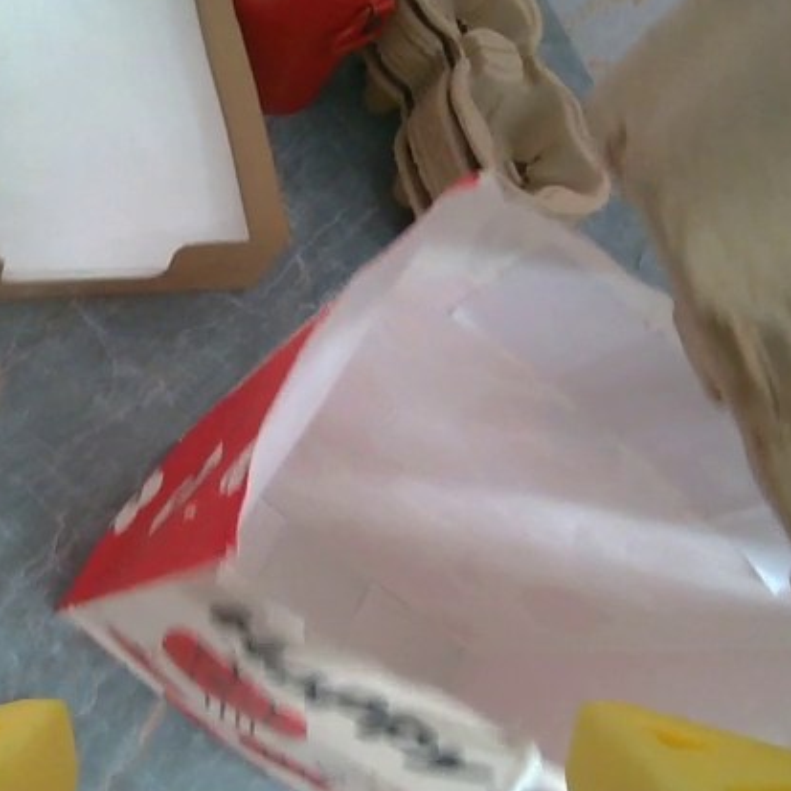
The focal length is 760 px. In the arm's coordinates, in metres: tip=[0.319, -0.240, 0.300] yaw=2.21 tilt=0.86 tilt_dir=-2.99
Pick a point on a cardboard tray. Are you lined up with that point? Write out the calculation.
Cardboard tray: at (35, 129)
Where the gripper would land if it went straight down: (24, 693)
Gap right in the picture ≈ -0.024 m
Gap up in the picture ≈ 0.276 m
Picture right, in the arm's axes = (cos(yaw), sin(yaw)) = (cos(2.21), sin(2.21)) = (-0.597, 0.803)
Picture up, in the arm's axes = (-sin(yaw), cos(yaw)) = (-0.803, -0.597)
Move = gap right * picture right + gap up * picture up = -0.024 * (-0.597, 0.803) + 0.276 * (-0.803, -0.597) = (-0.207, -0.184) m
New position = tip + move = (0.319, -0.240) + (-0.207, -0.184) = (0.112, -0.424) m
Distance to move = sqrt((-0.207)^2 + (-0.184)^2) = 0.277 m
Lined up (within 0.02 m)? 0.277 >= 0.02, so no
